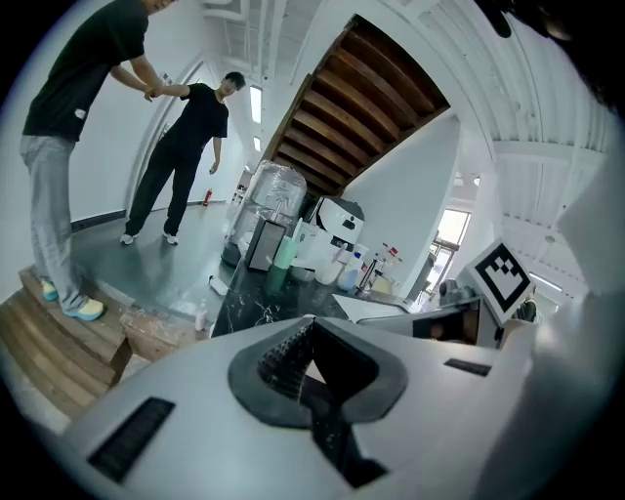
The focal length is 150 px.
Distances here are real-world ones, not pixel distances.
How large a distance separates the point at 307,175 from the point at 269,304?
2330mm

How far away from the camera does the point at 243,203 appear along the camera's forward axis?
4.000 feet

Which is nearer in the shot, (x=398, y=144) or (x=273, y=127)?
(x=398, y=144)

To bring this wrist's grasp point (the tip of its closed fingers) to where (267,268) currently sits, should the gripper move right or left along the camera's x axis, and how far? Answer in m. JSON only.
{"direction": "left", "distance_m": 0.124}

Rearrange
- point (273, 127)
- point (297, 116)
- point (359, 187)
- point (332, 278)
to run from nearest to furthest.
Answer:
point (332, 278) → point (297, 116) → point (359, 187) → point (273, 127)

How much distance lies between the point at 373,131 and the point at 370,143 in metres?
0.157

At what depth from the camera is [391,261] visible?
1161 millimetres

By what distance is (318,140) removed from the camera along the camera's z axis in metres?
1.685

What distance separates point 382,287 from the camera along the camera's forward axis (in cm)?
107.6

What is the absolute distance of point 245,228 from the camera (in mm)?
1264

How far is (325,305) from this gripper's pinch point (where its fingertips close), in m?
0.258

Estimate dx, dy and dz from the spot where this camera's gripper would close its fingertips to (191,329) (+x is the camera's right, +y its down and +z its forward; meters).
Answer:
(-0.615, 0.363, 0.451)

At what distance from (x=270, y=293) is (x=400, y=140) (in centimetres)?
205.1

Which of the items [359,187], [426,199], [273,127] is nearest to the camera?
[426,199]

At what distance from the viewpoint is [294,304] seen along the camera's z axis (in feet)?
0.967

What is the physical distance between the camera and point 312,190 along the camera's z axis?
8.134 feet

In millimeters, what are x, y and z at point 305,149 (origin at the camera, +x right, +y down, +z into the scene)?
(-102, -1365, 1844)

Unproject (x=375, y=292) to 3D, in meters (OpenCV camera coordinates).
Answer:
(0.297, 0.214, 0.646)

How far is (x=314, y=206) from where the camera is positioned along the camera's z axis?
1.710m

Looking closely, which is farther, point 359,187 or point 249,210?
point 359,187

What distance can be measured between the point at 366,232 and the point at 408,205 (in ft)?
1.764

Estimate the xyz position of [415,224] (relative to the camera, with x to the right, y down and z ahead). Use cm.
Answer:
(90.6, -20.3, 113.4)

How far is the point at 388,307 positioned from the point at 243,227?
4.110 ft

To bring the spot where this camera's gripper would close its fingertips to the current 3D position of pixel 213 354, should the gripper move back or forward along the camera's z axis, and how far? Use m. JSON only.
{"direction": "back", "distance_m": 0.054}

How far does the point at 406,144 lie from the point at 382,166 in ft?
1.388

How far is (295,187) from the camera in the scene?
1.322m

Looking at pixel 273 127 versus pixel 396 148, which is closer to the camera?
pixel 396 148
